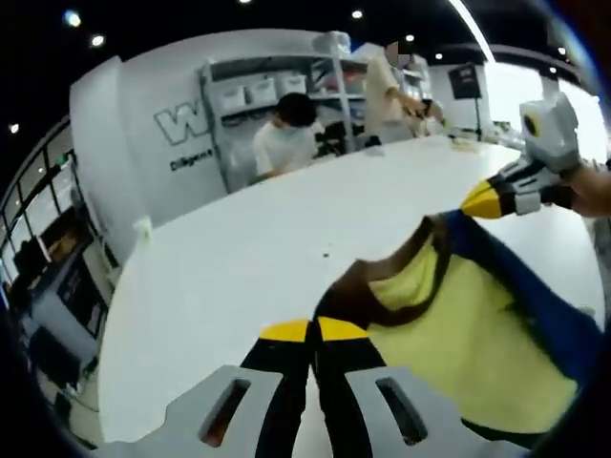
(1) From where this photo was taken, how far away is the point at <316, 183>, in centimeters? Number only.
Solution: 67.3
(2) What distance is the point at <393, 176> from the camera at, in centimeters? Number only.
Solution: 63.1
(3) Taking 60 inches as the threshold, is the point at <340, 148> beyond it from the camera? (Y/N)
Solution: Y.
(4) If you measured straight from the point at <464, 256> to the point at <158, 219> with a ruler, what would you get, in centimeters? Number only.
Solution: 253.1
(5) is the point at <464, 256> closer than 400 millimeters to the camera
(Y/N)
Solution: Y.
